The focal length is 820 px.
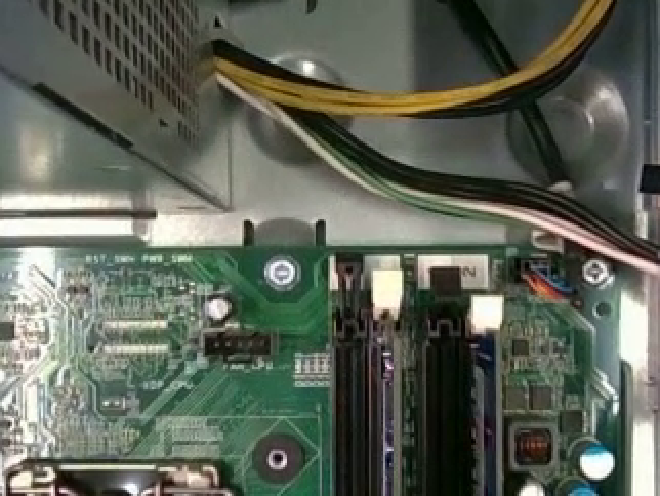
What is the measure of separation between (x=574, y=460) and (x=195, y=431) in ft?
0.28

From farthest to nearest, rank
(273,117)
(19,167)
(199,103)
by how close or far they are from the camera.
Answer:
(273,117)
(199,103)
(19,167)

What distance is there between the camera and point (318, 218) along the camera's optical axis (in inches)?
7.82

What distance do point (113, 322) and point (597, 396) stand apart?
0.11 m

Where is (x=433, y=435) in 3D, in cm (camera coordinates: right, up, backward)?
(2.3, -4.2, -17.8)

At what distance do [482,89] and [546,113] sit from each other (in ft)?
0.13

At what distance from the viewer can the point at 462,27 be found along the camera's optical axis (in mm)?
200

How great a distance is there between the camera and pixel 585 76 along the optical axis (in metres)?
0.20

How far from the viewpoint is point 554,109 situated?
0.20 meters

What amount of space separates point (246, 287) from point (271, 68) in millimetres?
50

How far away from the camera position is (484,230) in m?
0.19

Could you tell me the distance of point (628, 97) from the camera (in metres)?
0.20

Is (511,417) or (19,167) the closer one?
(19,167)

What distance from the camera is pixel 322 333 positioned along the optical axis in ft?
0.62

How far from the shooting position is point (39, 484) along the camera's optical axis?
0.18m

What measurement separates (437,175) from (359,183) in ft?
0.06

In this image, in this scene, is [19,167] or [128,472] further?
[128,472]

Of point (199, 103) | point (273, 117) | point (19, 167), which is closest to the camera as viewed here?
point (19, 167)

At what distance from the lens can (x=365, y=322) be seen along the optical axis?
0.18m

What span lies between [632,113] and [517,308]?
0.06m

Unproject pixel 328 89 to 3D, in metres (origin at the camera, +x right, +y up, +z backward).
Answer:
(0.000, 0.033, -0.171)

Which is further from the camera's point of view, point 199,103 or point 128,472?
point 128,472

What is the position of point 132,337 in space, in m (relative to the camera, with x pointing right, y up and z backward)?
(-0.046, -0.021, -0.189)
